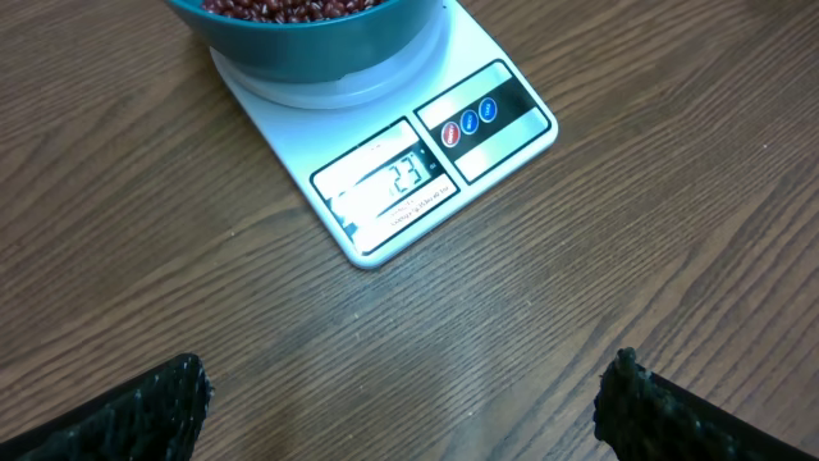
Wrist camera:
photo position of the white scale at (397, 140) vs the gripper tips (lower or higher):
Higher
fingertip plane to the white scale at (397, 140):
170 millimeters
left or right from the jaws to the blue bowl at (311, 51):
Left
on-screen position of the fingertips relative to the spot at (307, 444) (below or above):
Above
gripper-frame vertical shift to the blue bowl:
Up by 63 millimeters
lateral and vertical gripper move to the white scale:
Left by 8 millimeters; up by 13 millimeters
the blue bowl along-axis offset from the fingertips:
129 millimeters
